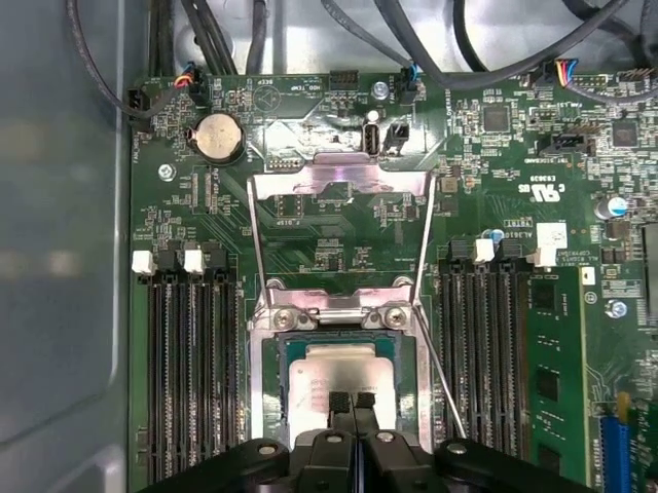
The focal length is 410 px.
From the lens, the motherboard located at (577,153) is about 18.1 centimetres away.
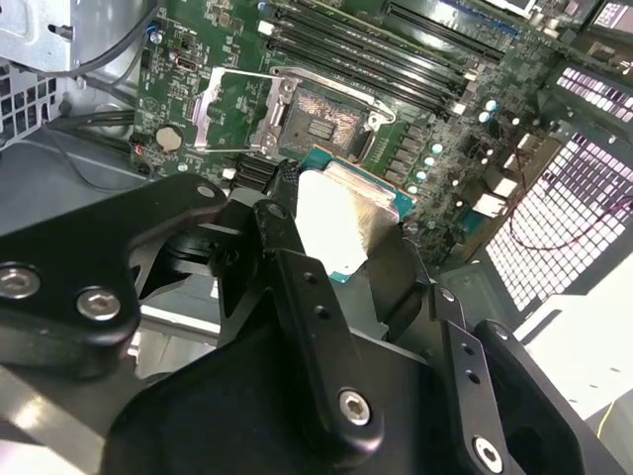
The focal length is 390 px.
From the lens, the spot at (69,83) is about 31.3 centimetres away.
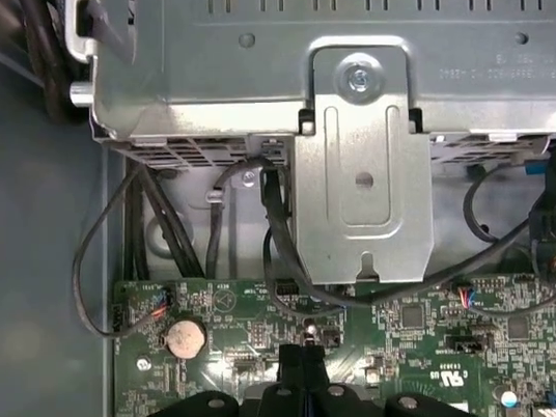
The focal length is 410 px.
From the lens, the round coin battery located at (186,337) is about 21.7 centimetres away.
